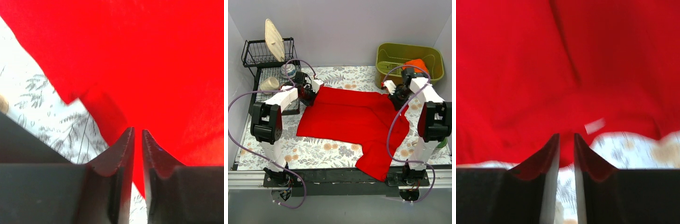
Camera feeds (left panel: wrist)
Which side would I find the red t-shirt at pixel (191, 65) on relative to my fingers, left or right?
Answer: right
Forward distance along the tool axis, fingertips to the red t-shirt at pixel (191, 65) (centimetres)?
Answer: 6.3
